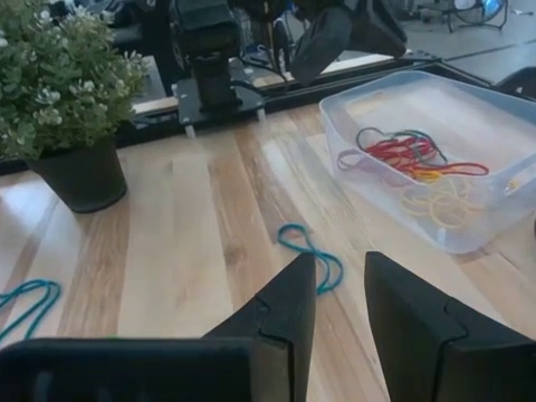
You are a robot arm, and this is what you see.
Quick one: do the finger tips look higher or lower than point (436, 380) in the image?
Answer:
higher
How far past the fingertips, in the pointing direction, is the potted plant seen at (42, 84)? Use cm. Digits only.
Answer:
20.7
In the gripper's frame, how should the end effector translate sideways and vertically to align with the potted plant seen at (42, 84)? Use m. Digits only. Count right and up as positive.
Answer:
(-0.222, 0.043)
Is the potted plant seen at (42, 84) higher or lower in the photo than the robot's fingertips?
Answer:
higher
